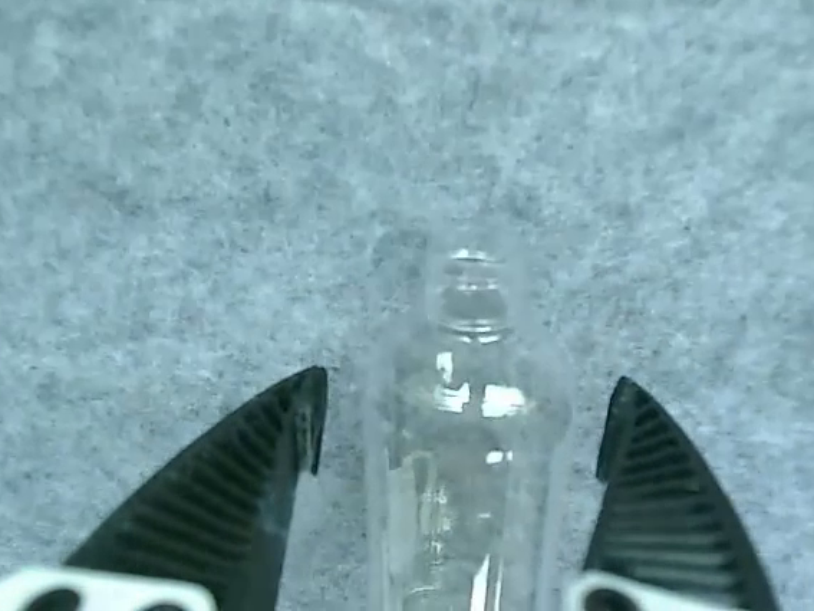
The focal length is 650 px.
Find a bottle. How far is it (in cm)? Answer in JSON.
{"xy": [467, 394], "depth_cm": 14.0}
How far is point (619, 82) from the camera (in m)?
0.12
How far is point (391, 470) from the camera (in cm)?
15.1
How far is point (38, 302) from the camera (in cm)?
14.5
